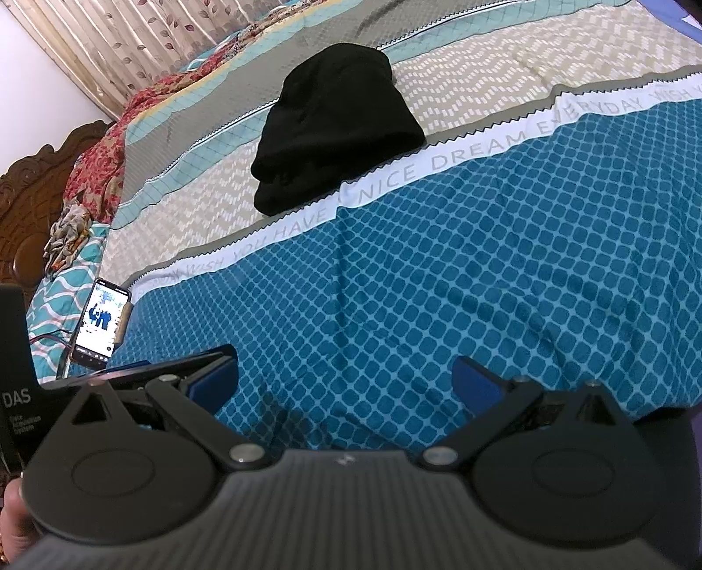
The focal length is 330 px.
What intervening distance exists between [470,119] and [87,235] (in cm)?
96.0

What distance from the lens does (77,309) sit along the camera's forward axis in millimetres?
620

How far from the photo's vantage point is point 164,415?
70 millimetres

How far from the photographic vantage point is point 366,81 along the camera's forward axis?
0.953 feet

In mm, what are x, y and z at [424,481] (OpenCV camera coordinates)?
(14, 35, 49)

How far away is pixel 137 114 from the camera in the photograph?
884 mm

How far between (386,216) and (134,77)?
157.5cm

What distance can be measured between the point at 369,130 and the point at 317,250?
12.1 cm

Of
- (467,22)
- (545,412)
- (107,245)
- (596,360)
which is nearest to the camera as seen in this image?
(545,412)

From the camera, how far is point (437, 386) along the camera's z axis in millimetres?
172

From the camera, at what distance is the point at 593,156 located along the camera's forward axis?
0.578 ft

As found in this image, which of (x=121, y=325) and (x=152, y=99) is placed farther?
(x=152, y=99)

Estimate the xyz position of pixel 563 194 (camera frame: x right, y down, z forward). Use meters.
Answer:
(0.148, -0.060, 0.181)

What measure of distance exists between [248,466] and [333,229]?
0.250 m

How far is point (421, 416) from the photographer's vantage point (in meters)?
0.170

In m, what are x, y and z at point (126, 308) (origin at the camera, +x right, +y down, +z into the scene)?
(-0.355, 0.041, 0.449)

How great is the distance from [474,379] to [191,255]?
399 mm

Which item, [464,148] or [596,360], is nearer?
[596,360]

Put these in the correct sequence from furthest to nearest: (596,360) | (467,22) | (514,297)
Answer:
(467,22), (514,297), (596,360)

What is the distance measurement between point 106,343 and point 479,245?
51.6 centimetres

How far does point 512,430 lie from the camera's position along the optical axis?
0.067m

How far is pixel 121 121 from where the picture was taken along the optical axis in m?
0.921

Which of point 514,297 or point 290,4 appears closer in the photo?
point 514,297
